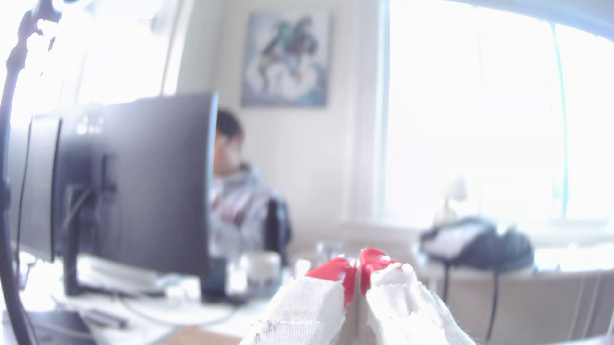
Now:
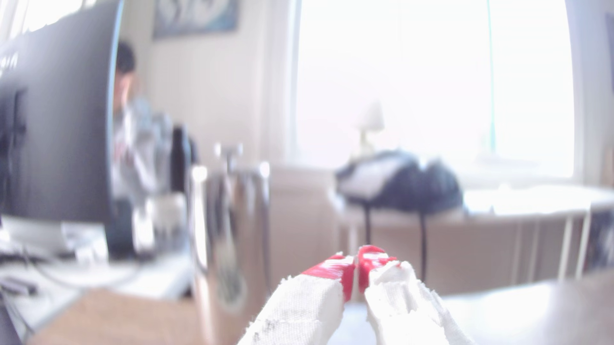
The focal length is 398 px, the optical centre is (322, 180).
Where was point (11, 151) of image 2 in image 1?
[102, 202]
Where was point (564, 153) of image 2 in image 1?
out of view
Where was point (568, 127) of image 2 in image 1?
out of view
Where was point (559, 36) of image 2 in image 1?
out of view
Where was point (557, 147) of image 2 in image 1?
out of view
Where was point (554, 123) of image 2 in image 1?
out of view
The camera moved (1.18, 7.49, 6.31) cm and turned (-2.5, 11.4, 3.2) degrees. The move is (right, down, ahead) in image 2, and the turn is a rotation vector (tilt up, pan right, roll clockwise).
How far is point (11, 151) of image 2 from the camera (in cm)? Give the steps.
Same point in image 1: (102, 202)
Lens distortion: too large to triangulate
Estimated depth ≈ 37.6 cm
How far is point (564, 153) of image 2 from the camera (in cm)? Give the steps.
Same point in image 1: out of view, so can't triangulate
Estimated depth ≈ 107.3 cm
